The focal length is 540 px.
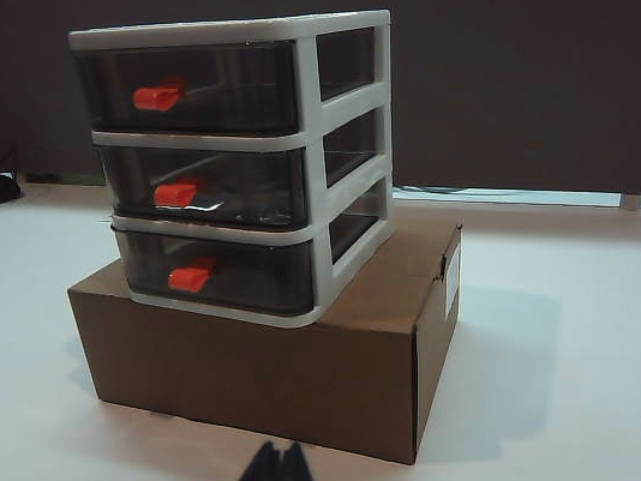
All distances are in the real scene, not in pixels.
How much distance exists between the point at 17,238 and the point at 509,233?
0.647m

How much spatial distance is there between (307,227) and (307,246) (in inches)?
0.42

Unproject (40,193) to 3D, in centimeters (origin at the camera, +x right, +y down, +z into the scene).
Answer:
(-48.3, -8.0, 96.5)

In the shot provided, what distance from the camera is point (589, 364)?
0.402m

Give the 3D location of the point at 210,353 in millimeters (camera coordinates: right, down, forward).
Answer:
(-70, 72, 349)

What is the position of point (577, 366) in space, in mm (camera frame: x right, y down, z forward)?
(193, 94, 402)

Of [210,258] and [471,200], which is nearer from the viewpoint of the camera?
[210,258]

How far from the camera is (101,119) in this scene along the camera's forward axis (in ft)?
1.026

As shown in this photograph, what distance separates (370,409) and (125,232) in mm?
181

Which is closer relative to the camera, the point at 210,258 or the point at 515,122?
the point at 210,258

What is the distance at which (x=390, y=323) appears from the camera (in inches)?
11.92

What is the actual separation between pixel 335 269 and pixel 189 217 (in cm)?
9.2

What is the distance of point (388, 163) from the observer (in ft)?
1.309

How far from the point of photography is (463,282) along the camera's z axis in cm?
53.9

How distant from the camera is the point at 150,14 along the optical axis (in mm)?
788

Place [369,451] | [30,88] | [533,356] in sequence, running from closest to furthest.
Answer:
[369,451] < [533,356] < [30,88]

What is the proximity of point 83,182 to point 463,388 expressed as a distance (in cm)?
81.4

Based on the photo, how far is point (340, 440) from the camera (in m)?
0.339

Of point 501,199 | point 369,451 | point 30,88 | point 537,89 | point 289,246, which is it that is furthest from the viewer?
point 30,88

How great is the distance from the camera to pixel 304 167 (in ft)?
0.923

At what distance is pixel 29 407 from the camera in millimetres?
413

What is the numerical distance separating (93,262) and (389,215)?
0.410m

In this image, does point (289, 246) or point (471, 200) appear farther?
point (471, 200)
